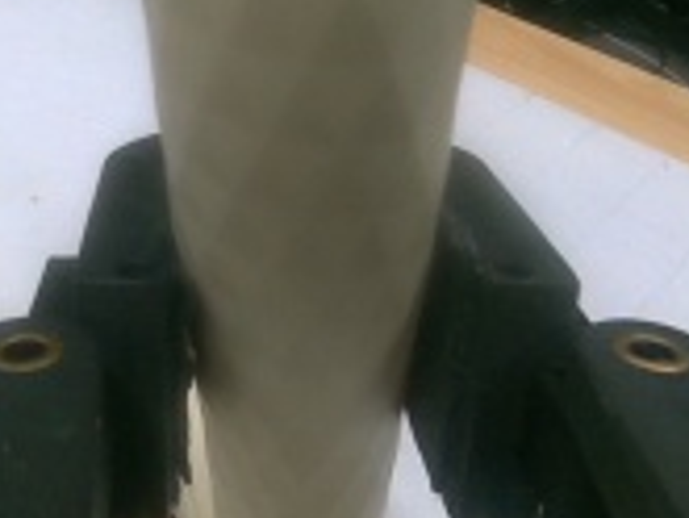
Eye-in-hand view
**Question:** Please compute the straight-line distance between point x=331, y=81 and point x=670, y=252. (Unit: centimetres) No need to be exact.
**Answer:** 29 cm

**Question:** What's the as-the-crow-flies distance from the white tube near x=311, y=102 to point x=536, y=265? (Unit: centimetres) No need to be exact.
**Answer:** 3 cm

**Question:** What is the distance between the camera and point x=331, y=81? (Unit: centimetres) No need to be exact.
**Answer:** 7 cm

